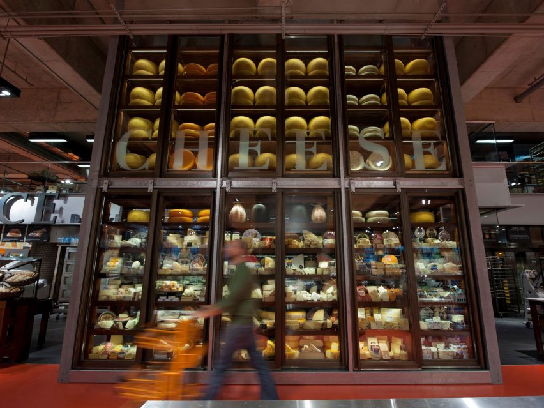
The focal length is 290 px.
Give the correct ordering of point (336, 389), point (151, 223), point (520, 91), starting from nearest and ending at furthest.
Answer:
point (336, 389) → point (151, 223) → point (520, 91)

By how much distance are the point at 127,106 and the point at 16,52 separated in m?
4.12

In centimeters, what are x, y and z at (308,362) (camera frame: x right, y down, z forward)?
(51, 216, 392)

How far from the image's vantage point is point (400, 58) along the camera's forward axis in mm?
5337

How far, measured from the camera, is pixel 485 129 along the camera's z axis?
750cm

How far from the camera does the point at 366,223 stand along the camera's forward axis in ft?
14.3

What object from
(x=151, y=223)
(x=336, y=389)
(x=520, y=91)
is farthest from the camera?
(x=520, y=91)

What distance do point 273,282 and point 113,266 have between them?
8.10ft

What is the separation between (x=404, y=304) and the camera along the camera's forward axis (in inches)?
163

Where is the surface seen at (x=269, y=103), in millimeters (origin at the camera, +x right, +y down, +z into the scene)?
(-44, -1738, 4960)

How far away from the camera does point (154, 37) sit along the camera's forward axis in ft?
18.2

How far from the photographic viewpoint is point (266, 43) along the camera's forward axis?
550 centimetres

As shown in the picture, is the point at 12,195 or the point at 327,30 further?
the point at 12,195

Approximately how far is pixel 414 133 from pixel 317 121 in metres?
1.61

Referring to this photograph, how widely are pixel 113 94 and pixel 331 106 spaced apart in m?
3.68

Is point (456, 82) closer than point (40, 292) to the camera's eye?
Yes

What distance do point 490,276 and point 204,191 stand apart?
9288mm

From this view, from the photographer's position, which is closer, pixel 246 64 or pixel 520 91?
pixel 246 64

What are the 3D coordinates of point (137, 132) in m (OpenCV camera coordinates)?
(-2.26, -1.21, 4.92)

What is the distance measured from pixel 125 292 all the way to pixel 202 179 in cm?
204

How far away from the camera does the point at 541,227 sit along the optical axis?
8427 mm

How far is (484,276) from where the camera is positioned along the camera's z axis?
4065 millimetres

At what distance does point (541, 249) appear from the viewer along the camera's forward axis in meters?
8.40
